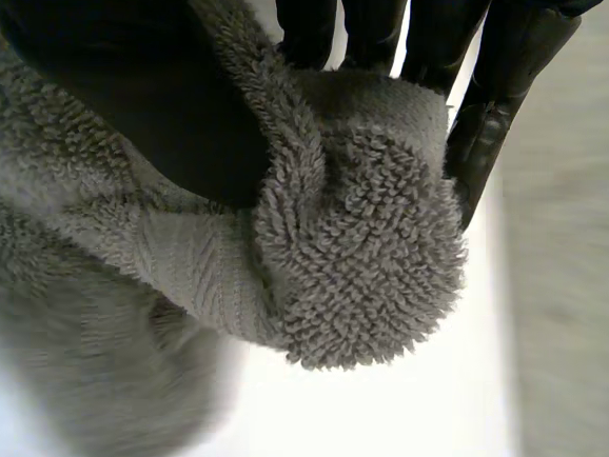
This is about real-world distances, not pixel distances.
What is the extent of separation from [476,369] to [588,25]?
513 mm

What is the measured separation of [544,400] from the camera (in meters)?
0.58

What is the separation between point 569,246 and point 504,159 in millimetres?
165

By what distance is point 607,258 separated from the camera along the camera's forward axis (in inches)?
21.41

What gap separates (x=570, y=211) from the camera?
1.900ft

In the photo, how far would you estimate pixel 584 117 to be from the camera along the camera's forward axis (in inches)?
22.73

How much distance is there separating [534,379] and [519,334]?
0.07m

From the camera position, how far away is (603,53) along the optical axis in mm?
568

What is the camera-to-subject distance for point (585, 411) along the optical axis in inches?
21.48

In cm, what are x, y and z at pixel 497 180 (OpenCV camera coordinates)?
(30.5, -7.6, 64.5)

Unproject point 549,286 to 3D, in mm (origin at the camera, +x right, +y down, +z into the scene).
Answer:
(354, 85, 588)

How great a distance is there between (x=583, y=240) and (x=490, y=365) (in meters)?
0.22

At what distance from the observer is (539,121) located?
617 mm

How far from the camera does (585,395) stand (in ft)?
1.79

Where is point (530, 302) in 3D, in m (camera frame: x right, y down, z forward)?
(0.335, 0.110, 0.604)

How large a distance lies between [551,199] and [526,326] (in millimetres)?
191

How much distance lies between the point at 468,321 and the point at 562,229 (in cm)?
22.2

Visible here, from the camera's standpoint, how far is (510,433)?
0.56m
